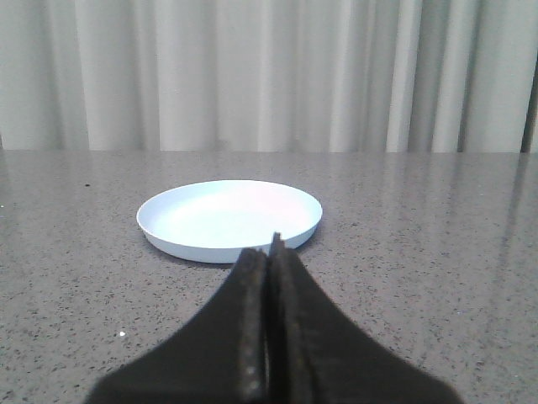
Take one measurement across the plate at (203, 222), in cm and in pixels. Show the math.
Real size: about 17.2 cm
Edges: (138, 221), (318, 221)
Apparent size = 318 - 138 = 180 px
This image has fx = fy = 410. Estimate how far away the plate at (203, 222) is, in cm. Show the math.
Distance from the camera = focal length * real size / apparent size = 410 * 17.2 / 180 = 39.2 cm
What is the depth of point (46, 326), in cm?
26.7
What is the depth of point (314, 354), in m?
0.067
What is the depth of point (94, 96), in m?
0.711
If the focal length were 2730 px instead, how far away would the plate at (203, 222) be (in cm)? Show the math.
Distance from the camera = focal length * real size / apparent size = 2730 * 17.2 / 180 = 260.9 cm
